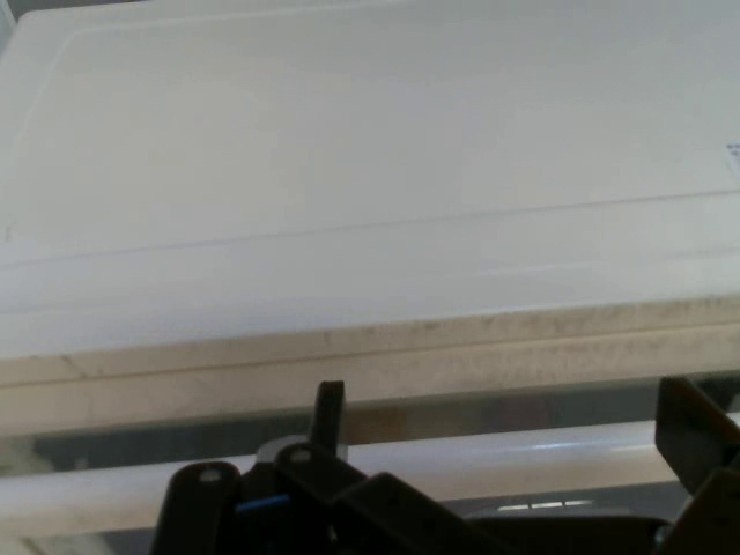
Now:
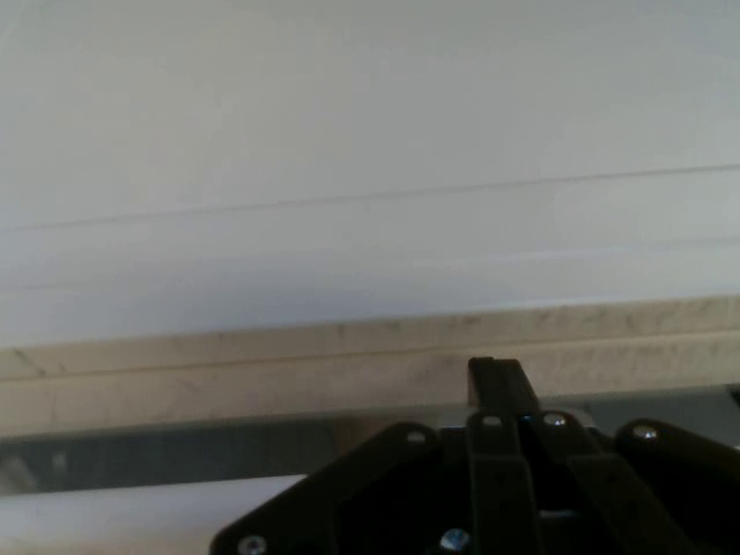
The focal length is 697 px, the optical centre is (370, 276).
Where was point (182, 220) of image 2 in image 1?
[195, 246]
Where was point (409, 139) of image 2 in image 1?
[383, 176]
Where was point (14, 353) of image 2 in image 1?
[61, 356]
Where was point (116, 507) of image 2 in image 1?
[146, 477]
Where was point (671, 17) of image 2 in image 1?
[605, 70]
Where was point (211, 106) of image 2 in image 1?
[216, 151]
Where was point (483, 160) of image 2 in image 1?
[444, 193]
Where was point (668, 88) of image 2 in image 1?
[599, 131]
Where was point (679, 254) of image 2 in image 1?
[599, 268]
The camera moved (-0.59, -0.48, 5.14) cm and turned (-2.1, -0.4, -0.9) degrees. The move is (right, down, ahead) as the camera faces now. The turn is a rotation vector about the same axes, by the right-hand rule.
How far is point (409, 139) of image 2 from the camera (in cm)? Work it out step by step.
In image 1: (383, 176)
Lens distortion: small
Corrected for the turn = (383, 176) rotated by (2.1, 0.4, 0.9) degrees = (390, 150)
Shift in x = 390 - 409 = -19 px
Pixels from centre = 390 - 370 = 20 px
Depth = (focal length · move right - pixels from centre · move ahead) / shift = (697 · (-0.59) - 20 · 5.14) / (-19) = (-411.23 - 102.8) / (-19) = -514.03 / (-19) = 27.1 cm
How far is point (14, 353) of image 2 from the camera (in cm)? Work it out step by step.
In image 1: (61, 356)
Lens distortion: small
Corrected for the turn = (61, 356) rotated by (2.1, 0.4, 0.9) degrees = (67, 325)
Shift in x = 67 - 14 = 53 px
Pixels from centre = 67 - 370 = -303 px
Depth = (focal length · move right - pixels from centre · move ahead) / shift = (697 · (-0.59) - (-303) · 5.14) / 53 = (-411.23 - (-1557.42)) / 53 = 1146.19 / 53 = 21.6 cm
